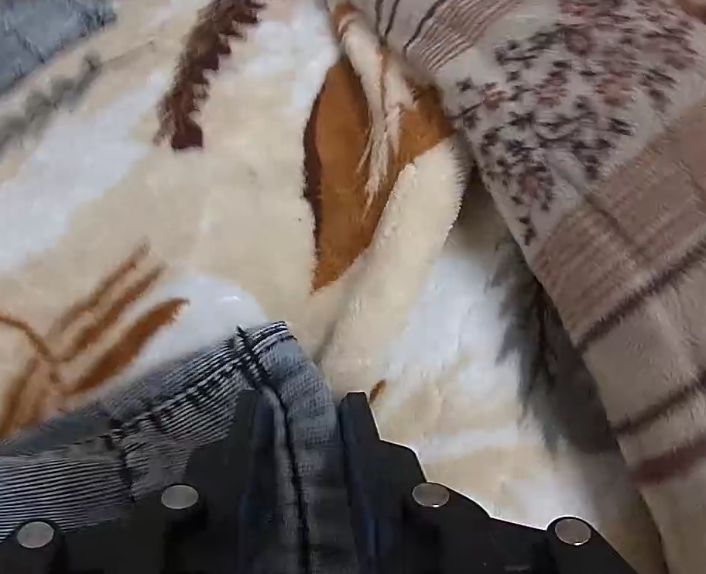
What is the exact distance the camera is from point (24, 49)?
0.272 meters

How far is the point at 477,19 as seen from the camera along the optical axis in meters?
0.150

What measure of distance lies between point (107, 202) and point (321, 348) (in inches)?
4.78

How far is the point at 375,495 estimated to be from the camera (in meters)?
0.084

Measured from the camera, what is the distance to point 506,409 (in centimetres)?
13.7

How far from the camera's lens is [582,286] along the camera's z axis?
0.390 feet

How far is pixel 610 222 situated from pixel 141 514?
0.125 m

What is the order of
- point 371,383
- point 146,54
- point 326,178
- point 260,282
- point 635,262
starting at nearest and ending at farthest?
1. point 635,262
2. point 371,383
3. point 260,282
4. point 326,178
5. point 146,54

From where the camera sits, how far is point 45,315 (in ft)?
0.531

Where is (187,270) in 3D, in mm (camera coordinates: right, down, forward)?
(-60, -6, 166)

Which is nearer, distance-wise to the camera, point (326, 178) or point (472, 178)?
point (472, 178)

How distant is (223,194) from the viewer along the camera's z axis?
0.183 metres

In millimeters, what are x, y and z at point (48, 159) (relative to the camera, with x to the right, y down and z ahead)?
(-160, -69, 210)

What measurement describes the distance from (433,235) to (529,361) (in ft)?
0.164

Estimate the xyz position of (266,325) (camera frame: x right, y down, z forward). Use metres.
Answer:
(-0.027, 0.012, 0.146)

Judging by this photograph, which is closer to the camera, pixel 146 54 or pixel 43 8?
pixel 146 54

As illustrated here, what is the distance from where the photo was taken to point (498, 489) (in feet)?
0.413

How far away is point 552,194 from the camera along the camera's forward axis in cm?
12.4

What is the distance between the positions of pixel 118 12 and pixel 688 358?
389mm

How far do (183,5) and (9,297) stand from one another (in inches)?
9.23

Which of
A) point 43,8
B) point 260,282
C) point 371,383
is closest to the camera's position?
point 371,383

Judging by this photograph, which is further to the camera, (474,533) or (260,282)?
(260,282)

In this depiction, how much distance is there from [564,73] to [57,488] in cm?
19.3
